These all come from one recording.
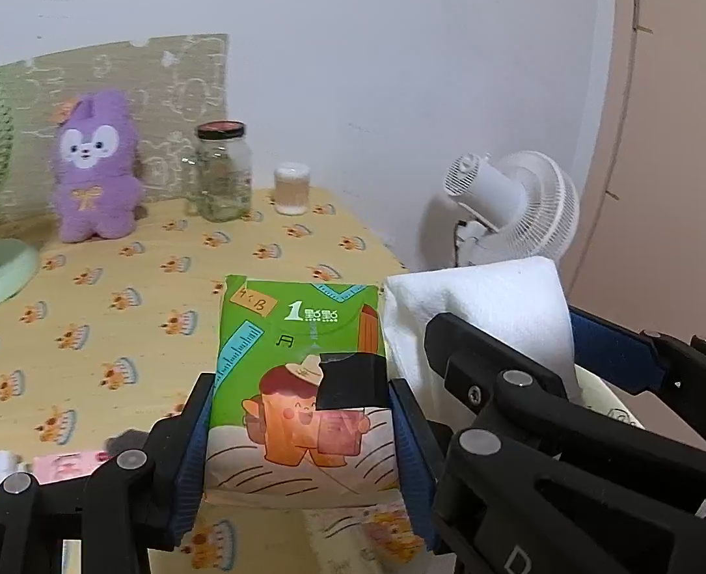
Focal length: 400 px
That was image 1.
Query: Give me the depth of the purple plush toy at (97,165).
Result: 44 cm
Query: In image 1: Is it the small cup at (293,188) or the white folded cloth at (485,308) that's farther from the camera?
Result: The small cup
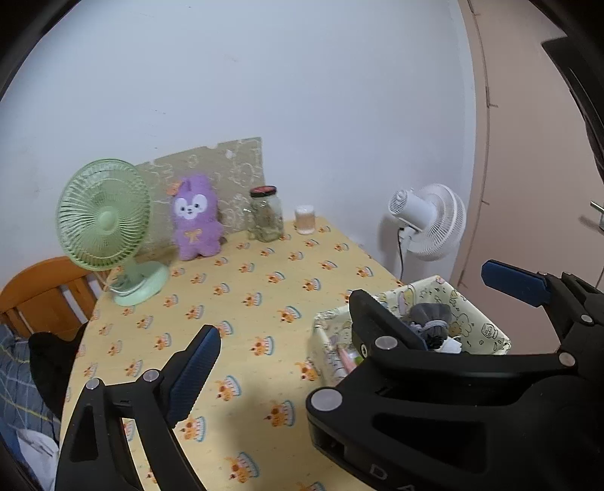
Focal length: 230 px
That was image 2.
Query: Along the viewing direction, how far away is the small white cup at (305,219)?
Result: 63 cm
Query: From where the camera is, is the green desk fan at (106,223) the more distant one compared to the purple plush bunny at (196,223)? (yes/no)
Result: No
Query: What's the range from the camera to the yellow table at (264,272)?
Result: 50 cm
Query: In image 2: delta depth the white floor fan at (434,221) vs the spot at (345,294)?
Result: 27 cm
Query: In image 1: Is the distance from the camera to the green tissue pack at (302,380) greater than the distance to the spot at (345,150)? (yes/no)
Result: No
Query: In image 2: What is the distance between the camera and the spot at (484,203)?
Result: 88 cm
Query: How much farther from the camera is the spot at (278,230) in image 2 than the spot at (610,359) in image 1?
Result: 51 cm
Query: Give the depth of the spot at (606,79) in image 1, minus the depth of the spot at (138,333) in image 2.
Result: 52 cm
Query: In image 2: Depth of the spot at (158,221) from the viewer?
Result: 58 cm
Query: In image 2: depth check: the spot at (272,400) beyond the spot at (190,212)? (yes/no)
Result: No
